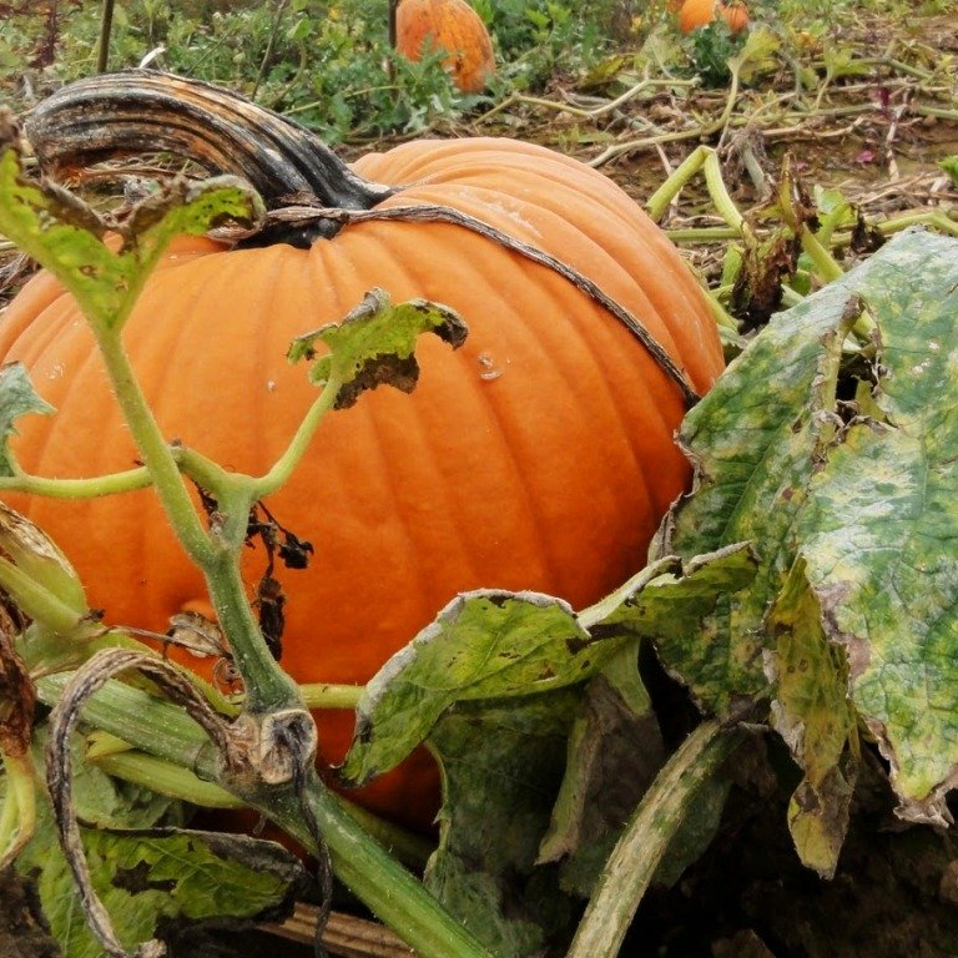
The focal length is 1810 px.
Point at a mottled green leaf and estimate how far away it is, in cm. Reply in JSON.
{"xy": [754, 483], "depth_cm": 72.5}
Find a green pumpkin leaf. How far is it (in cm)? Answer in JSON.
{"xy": [527, 649], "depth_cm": 67.9}
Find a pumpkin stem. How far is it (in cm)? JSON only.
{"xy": [198, 140], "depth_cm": 83.5}
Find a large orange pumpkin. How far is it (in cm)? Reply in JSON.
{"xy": [386, 463], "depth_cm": 75.6}
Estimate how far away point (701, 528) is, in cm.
73.8
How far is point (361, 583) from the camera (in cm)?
75.0
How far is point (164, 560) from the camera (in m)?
0.754
